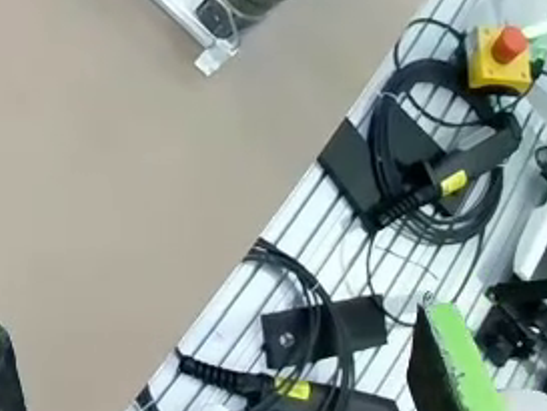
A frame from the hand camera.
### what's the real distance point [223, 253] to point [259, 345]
20.2 centimeters

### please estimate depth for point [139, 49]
58.8 centimeters

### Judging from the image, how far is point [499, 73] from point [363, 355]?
38.8 centimeters

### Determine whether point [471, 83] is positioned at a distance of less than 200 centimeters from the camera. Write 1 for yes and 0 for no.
1

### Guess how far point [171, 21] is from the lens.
60.4 centimeters

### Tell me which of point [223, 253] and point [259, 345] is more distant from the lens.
Point [259, 345]

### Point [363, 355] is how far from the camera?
82.1 centimeters

